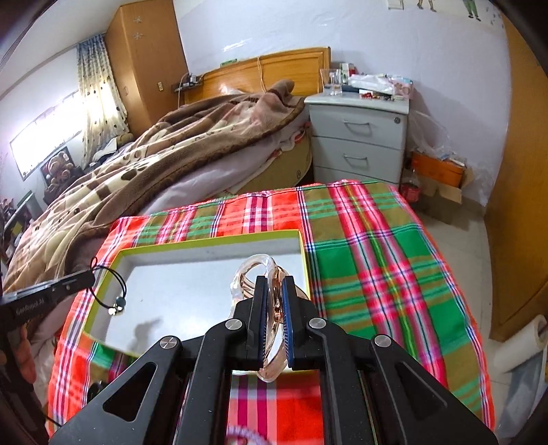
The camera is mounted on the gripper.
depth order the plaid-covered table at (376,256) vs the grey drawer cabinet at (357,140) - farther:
the grey drawer cabinet
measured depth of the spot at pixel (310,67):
90.0 centimeters
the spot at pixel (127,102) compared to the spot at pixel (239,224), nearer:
the spot at pixel (239,224)
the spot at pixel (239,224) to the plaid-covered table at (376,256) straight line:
19.0 centimeters
